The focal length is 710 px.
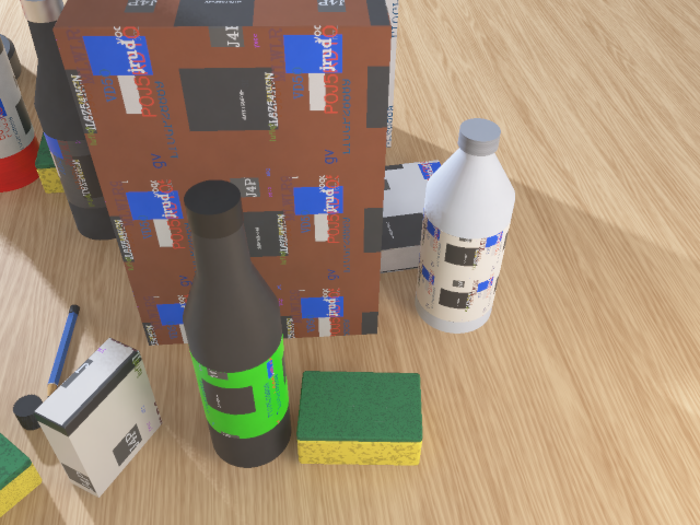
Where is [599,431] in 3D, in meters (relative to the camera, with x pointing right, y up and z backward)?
(0.196, -0.133, -0.548)

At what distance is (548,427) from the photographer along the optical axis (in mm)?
551

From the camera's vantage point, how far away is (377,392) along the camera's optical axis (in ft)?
1.736

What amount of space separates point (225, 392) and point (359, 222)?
6.15 inches

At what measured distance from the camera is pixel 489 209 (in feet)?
1.731

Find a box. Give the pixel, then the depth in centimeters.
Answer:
(101,416), 48.0 centimeters

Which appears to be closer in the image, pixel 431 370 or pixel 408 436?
pixel 408 436

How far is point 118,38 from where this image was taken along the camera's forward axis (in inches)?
16.48

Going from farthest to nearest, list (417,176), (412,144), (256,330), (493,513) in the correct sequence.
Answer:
1. (412,144)
2. (417,176)
3. (493,513)
4. (256,330)

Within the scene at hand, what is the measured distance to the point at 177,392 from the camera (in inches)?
22.70

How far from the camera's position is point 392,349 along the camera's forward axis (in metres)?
0.607

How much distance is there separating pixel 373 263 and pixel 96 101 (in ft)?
0.751

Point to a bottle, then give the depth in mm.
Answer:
(464,232), 538 mm

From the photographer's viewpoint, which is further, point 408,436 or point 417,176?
point 417,176

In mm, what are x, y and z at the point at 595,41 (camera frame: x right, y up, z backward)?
(356, 322, -1014)

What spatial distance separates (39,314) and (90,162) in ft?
0.457

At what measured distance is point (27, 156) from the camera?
29.54 inches

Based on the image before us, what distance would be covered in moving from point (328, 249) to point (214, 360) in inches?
5.58

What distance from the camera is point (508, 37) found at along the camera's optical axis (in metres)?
1.017
